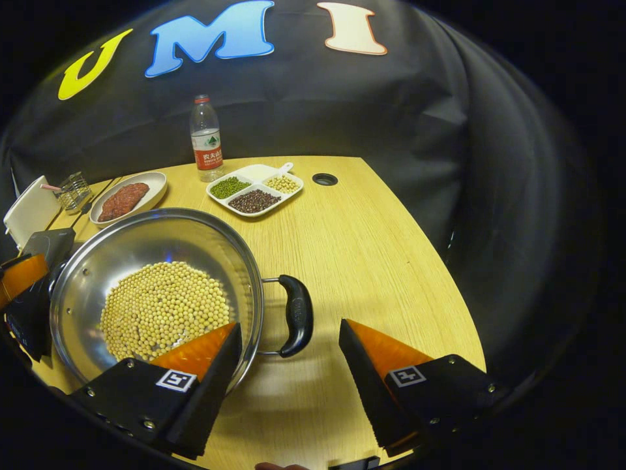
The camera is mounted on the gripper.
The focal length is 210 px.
Seen from the camera, point (300, 191) lies at a depth of 40.6cm.
The depth of point (293, 386) is 15.1cm.
The distance from the camera to point (163, 169) comes out to 47.4cm.
In camera coordinates, point (422, 292) has a depth of 24.5cm.
Measured point to point, point (300, 191) and point (372, 303) are 27.4cm apart.
The vector from point (214, 360) to point (293, 386) has a length of 11.8cm.
As far as I can tell, point (372, 303) is 23.1cm from the camera.
